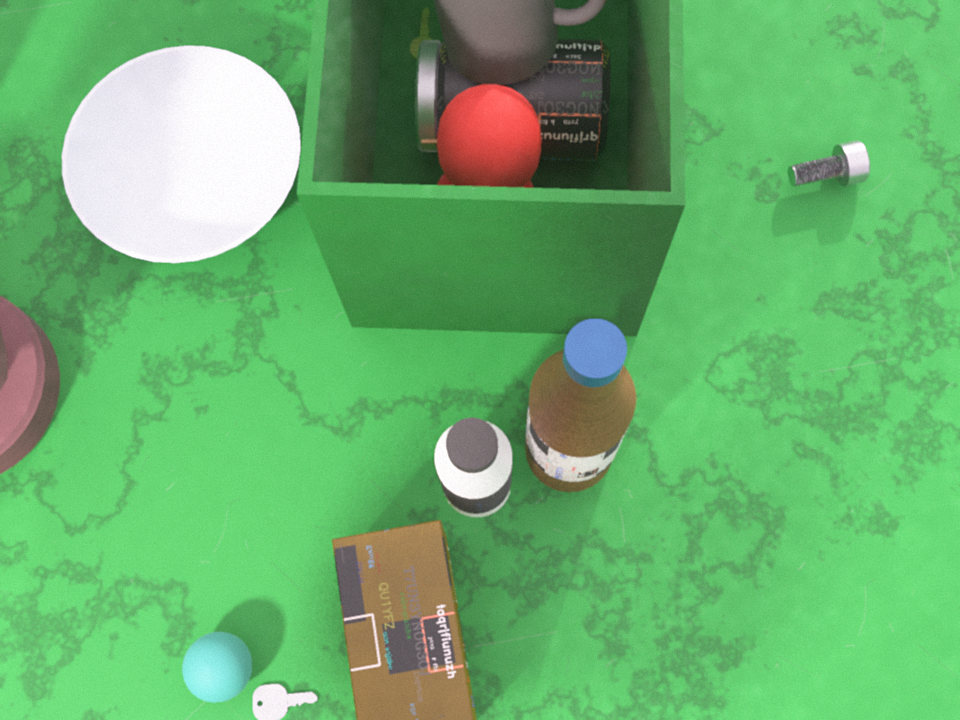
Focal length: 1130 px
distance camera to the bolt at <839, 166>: 0.80 meters
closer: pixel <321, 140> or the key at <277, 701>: pixel <321, 140>
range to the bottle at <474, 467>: 0.64 meters
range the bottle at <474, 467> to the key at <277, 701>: 0.22 meters
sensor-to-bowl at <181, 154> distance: 0.83 meters
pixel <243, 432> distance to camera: 0.77 meters
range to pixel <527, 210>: 0.59 meters
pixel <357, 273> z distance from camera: 0.69 meters
